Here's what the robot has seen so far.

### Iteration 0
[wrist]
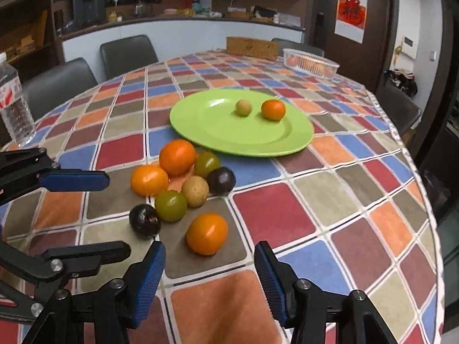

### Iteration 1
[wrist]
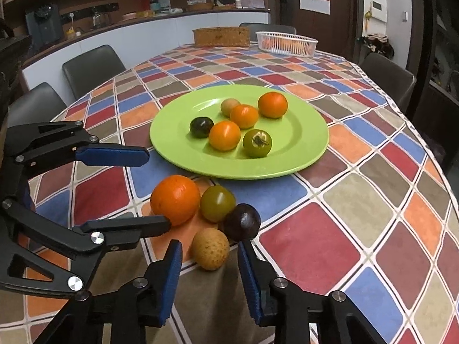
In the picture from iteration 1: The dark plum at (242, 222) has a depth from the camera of 13.4 centimetres.
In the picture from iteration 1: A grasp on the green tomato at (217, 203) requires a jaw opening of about 2.8 centimetres.
